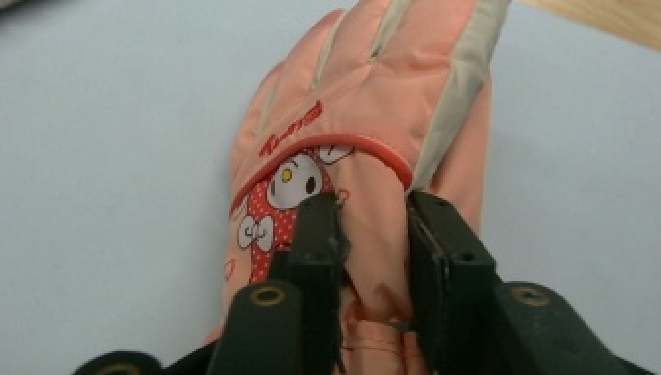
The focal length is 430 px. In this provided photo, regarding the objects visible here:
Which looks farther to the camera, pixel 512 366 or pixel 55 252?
pixel 55 252

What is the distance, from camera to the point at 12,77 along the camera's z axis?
197 millimetres

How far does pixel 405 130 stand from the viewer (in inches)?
3.94

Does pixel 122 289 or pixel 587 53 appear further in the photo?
pixel 587 53

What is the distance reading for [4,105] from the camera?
19.1cm

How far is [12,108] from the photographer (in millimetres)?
190

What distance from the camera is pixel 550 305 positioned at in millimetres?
67

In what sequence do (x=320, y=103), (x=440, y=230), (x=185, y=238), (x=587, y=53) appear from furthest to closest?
(x=587, y=53) > (x=185, y=238) > (x=320, y=103) > (x=440, y=230)

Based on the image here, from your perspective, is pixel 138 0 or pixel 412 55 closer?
pixel 412 55

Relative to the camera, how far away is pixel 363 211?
9.5 cm

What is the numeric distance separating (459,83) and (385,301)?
2.20 inches

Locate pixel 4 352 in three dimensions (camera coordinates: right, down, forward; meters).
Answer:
(-0.114, 0.058, 0.146)

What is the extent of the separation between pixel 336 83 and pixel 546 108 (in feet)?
0.517

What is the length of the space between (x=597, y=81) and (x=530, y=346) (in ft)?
0.804

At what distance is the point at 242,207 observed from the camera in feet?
0.463

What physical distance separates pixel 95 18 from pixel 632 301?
11.46 inches

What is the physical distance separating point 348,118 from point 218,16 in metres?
0.153

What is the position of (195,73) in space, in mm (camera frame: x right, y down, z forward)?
(-66, -56, 211)

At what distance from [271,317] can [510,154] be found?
0.186 meters

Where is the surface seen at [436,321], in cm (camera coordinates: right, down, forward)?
(1.9, 2.4, 7.7)

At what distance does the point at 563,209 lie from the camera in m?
0.206

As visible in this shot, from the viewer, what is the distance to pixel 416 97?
0.337 ft

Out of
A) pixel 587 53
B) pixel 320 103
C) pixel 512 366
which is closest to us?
pixel 512 366
